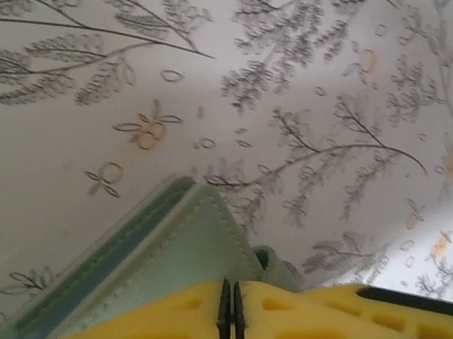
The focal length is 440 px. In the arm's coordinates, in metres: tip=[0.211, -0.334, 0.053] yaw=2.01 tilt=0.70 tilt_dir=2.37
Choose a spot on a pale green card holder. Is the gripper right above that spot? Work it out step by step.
Pale green card holder: at (181, 240)
Where the gripper would land: (172, 258)
Offset right in the image ≈ 0.003 m
Offset up in the image ≈ 0.004 m
Image right, in the arm's axes = (cos(yaw), sin(yaw)) = (cos(2.01), sin(2.01)) = (-0.425, 0.905)
Image up, in the arm's axes = (-sin(yaw), cos(yaw)) = (-0.905, -0.425)
Move = offset right · image right + offset up · image up = 0.003 · (-0.425, 0.905) + 0.004 · (-0.905, -0.425) = (-0.005, 0.001) m
Goal = tip + move = (0.211, -0.334) + (-0.005, 0.001) = (0.206, -0.333) m
Distance to move = √((-0.005)² + 0.001²) = 0.005 m
Lined up (within 0.02 m)? 0.005 < 0.02, so yes
